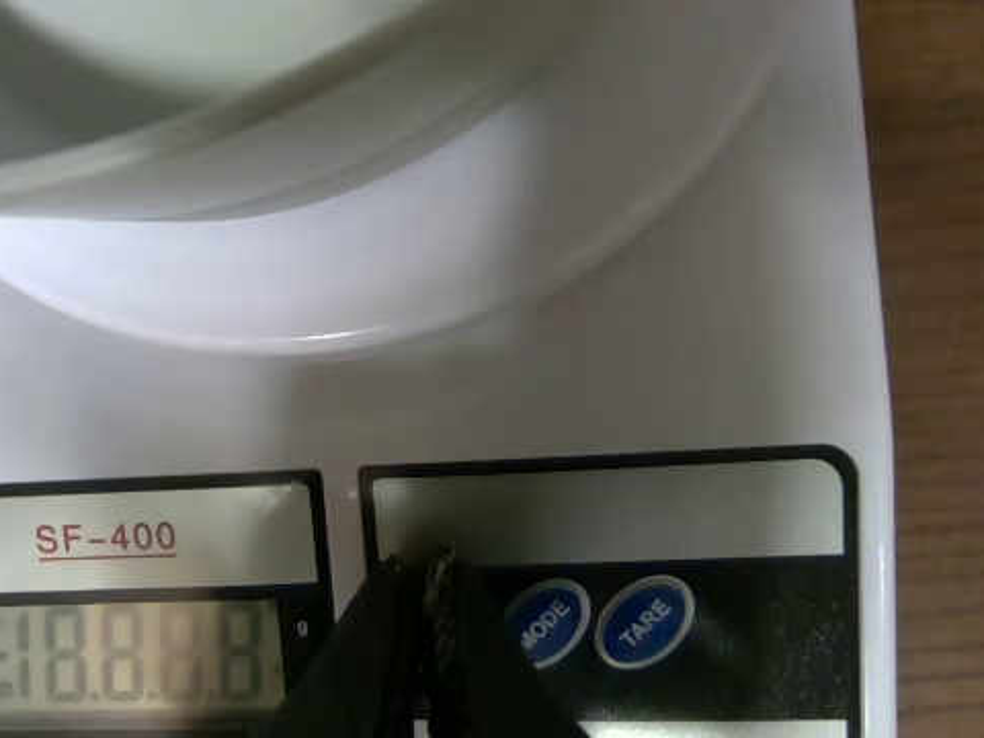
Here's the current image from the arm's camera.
Operator: Turn this picture through a half turn: is the blue buttons at pixel (x=648, y=622) then on the left or right of it? Return JSON.
Robot: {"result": "left"}
Operator: If the wrist camera rolled 180 degrees about its lens axis, on which side of the display at pixel (x=103, y=657) would the blue buttons at pixel (x=648, y=622) appear, right or left? Return JSON.
Robot: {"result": "left"}
Operator: Would a small pan to the left move the display at pixel (x=103, y=657) closer to the edge of the picture? Return JSON.
Robot: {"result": "no"}
